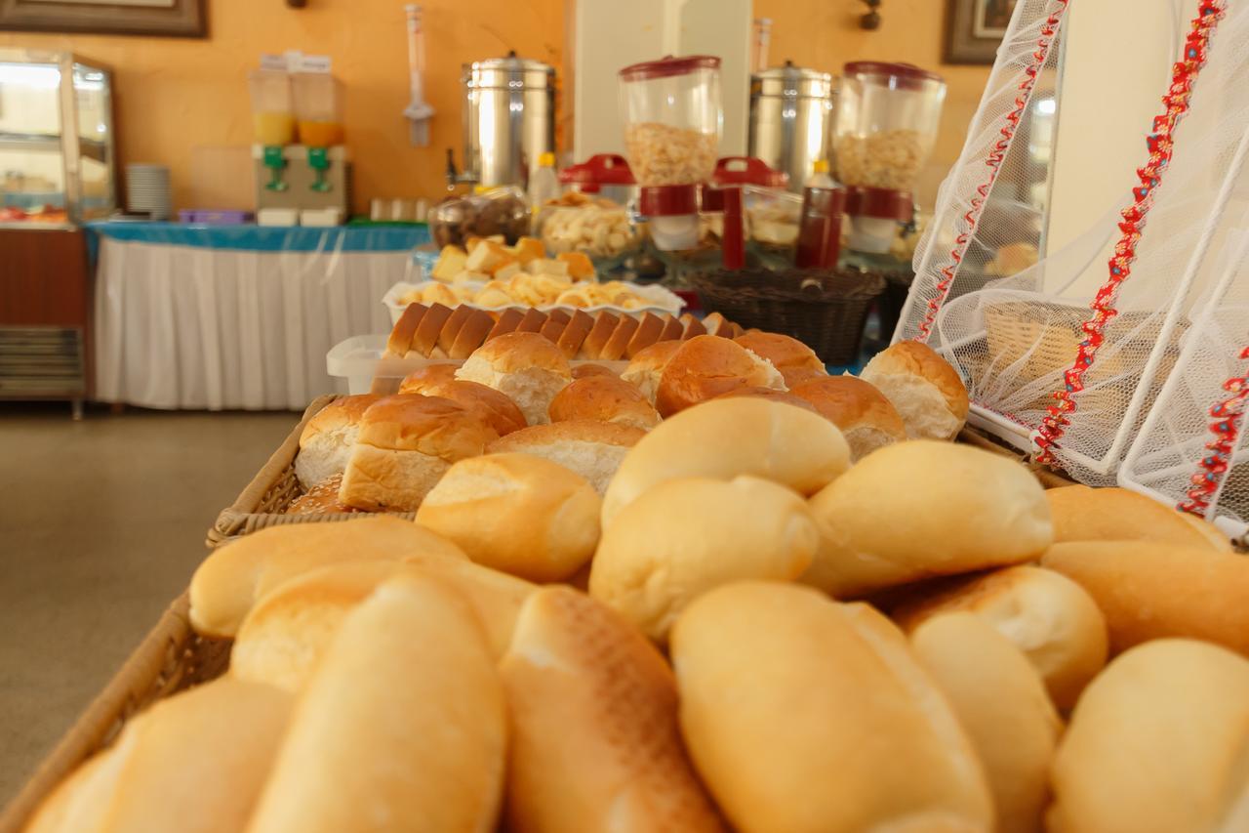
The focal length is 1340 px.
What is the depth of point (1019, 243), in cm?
178.9
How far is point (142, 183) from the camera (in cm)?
420.2
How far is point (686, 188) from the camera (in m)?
2.49
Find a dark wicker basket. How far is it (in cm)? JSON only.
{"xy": [796, 304], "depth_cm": 204.4}
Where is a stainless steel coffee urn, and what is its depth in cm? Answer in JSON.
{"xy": [504, 120], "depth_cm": 362.2}
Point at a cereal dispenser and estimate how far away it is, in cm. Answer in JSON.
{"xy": [672, 141], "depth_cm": 254.4}
